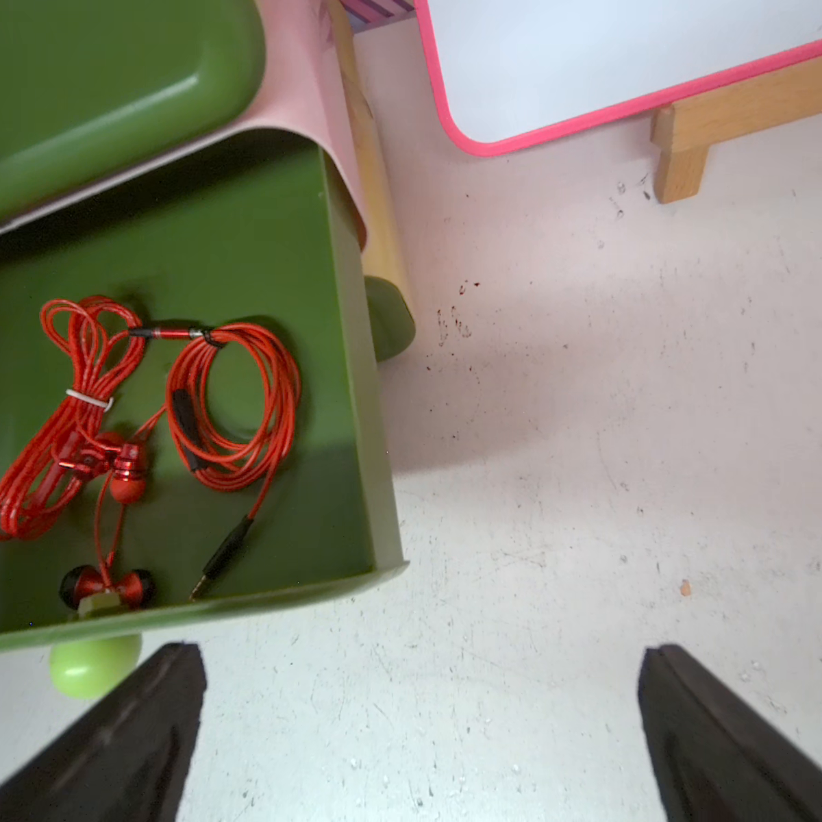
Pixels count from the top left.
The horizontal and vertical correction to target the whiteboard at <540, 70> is 4.9 cm right and 12.3 cm up.
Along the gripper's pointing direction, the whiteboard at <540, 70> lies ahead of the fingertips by 18.8 cm.
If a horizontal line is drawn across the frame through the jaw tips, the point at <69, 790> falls below it.
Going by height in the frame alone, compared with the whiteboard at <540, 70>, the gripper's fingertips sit lower.
